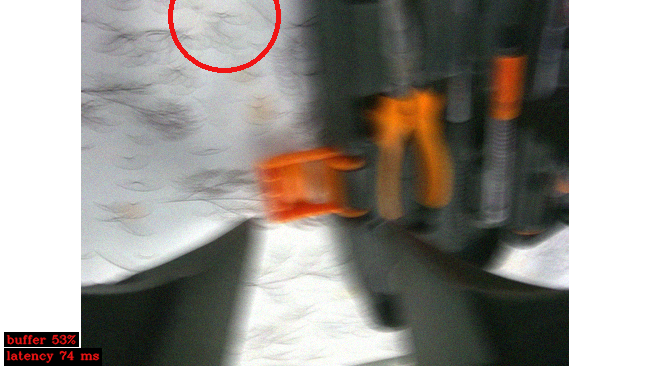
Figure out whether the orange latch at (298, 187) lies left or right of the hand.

left

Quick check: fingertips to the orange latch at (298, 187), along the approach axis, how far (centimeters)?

2.2

